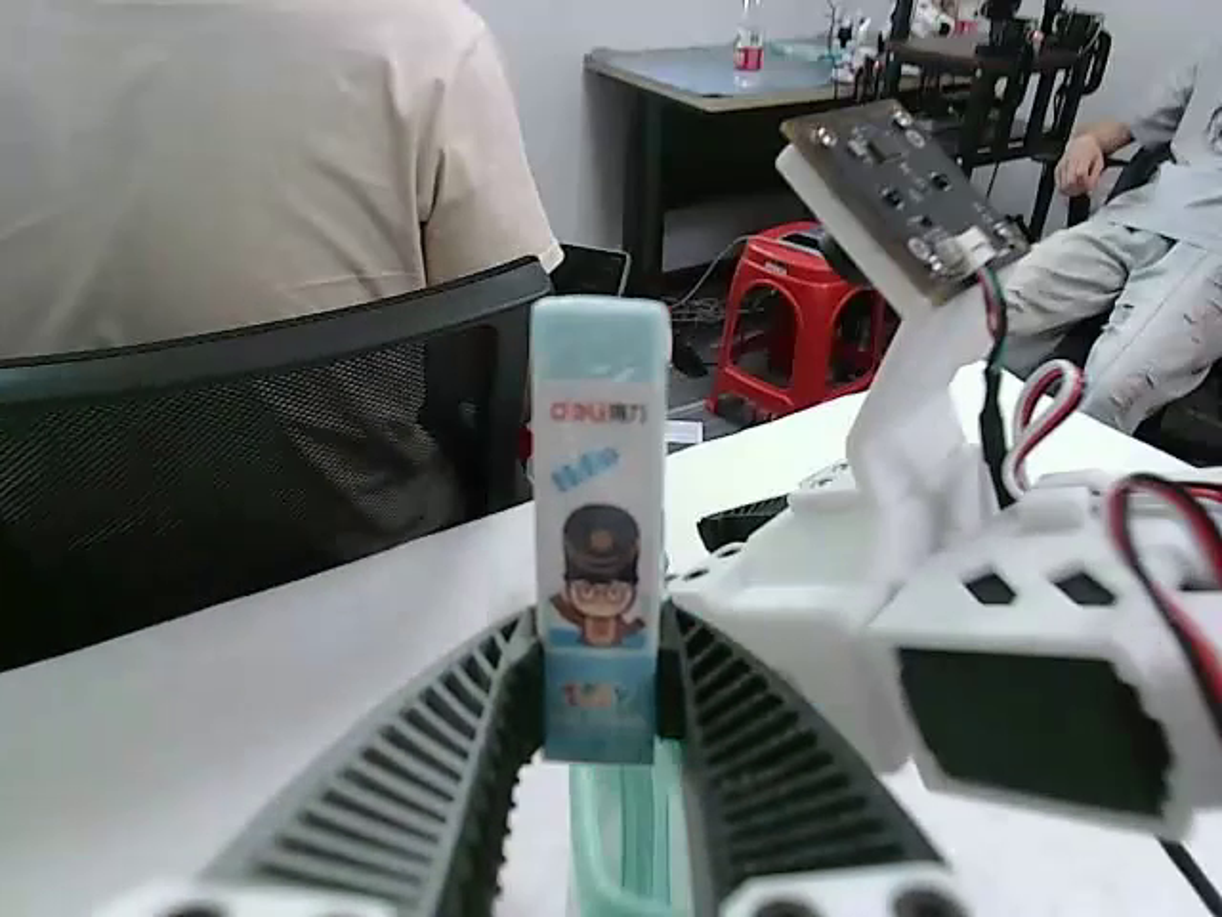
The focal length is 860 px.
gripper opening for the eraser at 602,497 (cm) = 2
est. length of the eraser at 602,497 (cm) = 7
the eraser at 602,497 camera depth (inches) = 5
